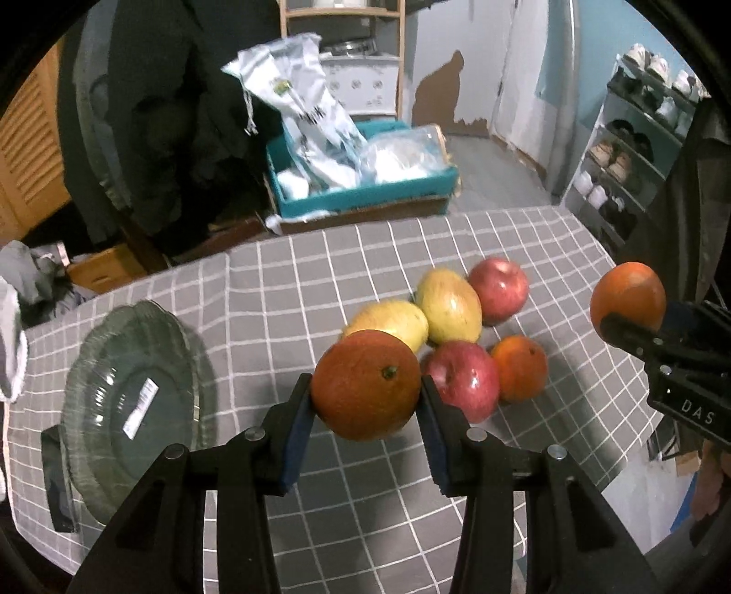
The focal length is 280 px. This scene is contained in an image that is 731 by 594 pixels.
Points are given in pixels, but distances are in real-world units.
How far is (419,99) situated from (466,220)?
1.409m

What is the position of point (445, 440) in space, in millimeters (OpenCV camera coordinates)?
(23, 38, 72)

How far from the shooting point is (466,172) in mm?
1200

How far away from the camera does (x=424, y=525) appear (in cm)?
17.7

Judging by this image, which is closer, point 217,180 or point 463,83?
point 217,180

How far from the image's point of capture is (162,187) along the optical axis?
1.283 feet

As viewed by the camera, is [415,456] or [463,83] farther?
[463,83]

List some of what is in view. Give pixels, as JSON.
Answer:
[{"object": "glass plate", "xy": [114, 389]}]

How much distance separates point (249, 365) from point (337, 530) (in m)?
0.166

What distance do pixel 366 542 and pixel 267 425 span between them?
179 mm

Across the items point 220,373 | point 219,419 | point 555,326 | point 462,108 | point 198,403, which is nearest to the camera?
point 198,403

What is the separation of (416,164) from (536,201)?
0.987m

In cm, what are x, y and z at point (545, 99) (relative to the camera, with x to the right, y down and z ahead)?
(104.1, -119.2, 100.4)

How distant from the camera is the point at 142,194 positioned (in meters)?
0.362

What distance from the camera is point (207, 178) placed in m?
0.495

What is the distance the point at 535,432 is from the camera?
222mm

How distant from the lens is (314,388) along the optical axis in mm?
100

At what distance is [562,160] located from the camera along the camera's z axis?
1.019 m
